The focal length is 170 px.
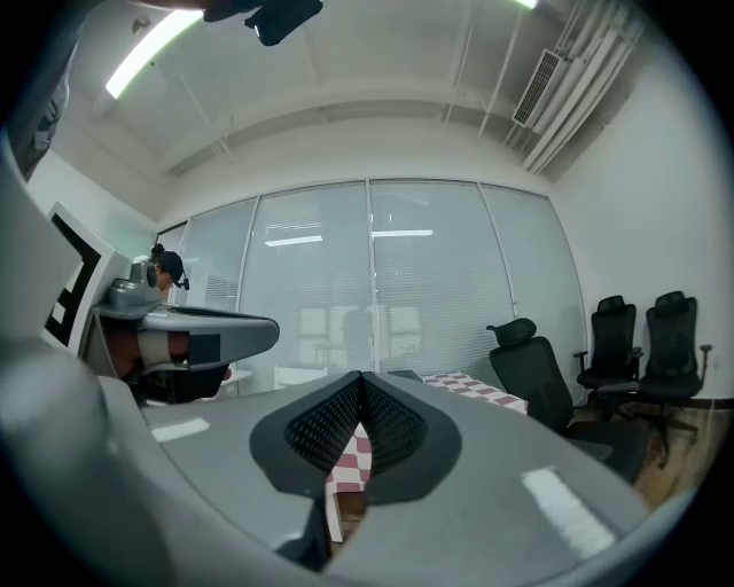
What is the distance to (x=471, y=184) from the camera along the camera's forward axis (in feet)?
4.394

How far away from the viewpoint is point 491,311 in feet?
3.546

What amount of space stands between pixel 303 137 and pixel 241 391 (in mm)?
2663

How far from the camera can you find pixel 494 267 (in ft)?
3.773

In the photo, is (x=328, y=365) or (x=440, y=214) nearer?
(x=328, y=365)

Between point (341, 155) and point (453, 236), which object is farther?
point (341, 155)

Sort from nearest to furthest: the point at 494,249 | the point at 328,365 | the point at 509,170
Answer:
the point at 328,365 → the point at 494,249 → the point at 509,170

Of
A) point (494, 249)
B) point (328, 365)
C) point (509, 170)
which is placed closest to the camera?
point (328, 365)

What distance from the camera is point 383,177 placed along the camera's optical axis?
135.3 cm

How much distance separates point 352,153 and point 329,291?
1433 millimetres

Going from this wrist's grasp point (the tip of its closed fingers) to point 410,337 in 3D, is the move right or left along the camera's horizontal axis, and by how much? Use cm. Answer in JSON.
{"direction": "right", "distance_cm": 28.2}

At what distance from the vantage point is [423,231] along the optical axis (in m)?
1.240

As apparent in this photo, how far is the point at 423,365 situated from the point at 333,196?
1467mm

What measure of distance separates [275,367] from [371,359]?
1.963 ft

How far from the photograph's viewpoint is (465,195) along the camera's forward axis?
1309mm

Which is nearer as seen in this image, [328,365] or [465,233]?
[328,365]

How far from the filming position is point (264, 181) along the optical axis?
1.455 metres

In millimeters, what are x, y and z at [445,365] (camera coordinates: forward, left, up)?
(1019, -509, -483)

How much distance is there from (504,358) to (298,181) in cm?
202.1

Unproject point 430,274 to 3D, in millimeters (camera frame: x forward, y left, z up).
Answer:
(1161, -442, 113)

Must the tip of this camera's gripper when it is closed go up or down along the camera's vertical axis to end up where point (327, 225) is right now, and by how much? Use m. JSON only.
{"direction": "up", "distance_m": 0.564}

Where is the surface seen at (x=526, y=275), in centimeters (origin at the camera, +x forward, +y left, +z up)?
(111.6, -130.4, 12.3)

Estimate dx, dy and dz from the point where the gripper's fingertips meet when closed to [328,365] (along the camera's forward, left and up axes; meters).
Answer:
(0.945, 0.241, -0.426)

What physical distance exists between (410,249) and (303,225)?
0.855m

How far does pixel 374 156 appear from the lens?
1447 millimetres

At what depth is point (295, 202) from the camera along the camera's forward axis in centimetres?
136.1

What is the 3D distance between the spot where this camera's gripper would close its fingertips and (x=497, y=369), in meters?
0.858
